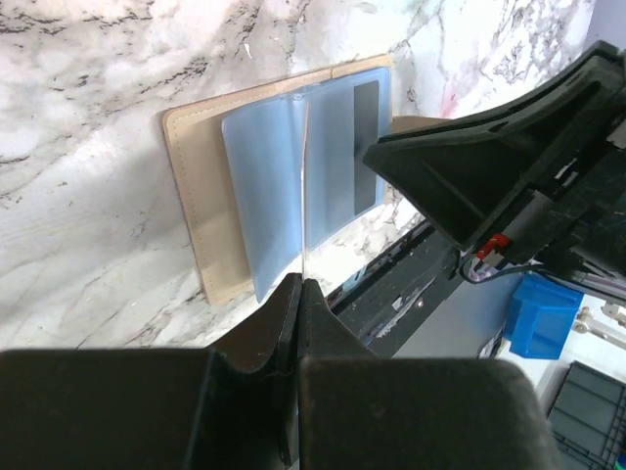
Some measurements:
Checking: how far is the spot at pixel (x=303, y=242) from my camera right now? The depth is 238 mm.
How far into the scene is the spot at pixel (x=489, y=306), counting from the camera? Approximately 692 mm.
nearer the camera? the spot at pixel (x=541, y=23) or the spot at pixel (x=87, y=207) The spot at pixel (x=87, y=207) is nearer the lens.
